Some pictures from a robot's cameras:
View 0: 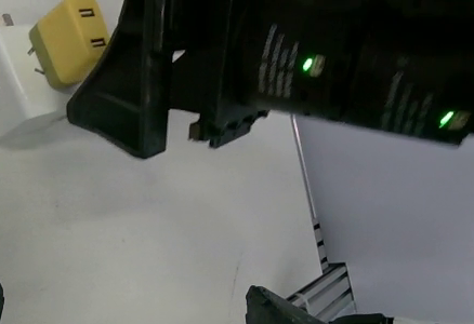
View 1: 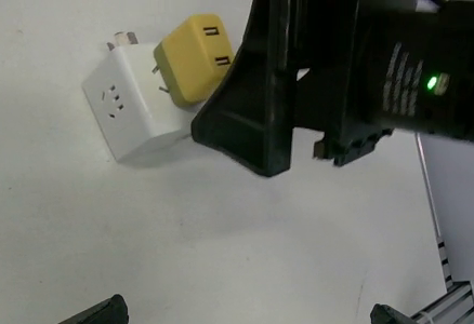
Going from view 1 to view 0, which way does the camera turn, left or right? right
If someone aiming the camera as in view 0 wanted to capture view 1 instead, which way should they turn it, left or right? left
